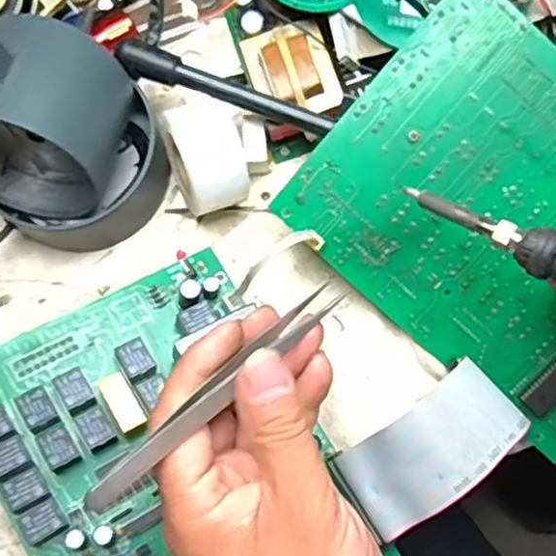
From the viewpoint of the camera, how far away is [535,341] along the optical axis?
363 millimetres

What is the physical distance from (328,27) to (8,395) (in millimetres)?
269

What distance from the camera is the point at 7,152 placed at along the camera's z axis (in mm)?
390

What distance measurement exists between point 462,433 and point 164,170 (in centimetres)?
23.2

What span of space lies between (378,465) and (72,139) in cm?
22.5

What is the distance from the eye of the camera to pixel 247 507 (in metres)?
0.245

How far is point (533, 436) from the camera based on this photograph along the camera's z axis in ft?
1.207

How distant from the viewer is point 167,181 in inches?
16.60

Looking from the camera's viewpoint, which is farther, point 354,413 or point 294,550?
point 354,413

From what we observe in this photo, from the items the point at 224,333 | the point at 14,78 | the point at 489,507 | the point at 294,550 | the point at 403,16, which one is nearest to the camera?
the point at 294,550

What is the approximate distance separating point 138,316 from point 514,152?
0.222 meters

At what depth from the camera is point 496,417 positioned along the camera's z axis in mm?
338

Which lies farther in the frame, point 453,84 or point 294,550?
point 453,84

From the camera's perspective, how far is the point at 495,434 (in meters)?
0.335

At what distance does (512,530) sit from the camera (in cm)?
95.0

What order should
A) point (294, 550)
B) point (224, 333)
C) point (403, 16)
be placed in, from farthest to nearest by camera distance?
point (403, 16) > point (224, 333) > point (294, 550)

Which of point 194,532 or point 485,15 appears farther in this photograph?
point 485,15

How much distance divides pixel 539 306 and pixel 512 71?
12.4 centimetres

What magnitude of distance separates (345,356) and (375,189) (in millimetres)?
95

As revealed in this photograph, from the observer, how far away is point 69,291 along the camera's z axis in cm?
41.4

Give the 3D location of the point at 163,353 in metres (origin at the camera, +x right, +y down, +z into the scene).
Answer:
(-0.063, 0.042, 0.375)

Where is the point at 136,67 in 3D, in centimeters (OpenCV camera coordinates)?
(-7.8, -11.6, 39.3)

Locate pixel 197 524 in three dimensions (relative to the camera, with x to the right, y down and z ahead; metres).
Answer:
(-0.029, 0.090, 0.241)
